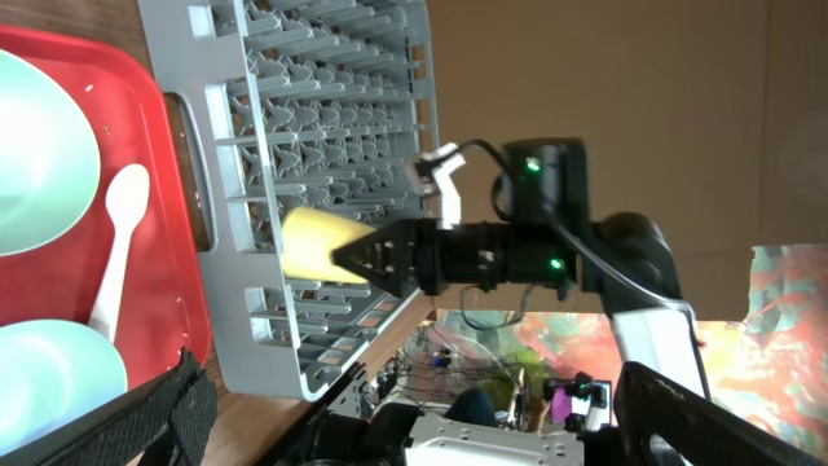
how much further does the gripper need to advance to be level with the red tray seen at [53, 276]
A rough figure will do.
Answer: Around 18 cm
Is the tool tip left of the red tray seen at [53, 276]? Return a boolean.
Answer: False
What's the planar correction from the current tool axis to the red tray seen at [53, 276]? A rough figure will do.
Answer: Left by 26 cm and down by 9 cm
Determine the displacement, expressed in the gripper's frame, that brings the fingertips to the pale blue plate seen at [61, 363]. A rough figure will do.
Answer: Left by 24 cm, down by 13 cm and forward by 15 cm
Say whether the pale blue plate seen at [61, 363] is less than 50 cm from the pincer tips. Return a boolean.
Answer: True
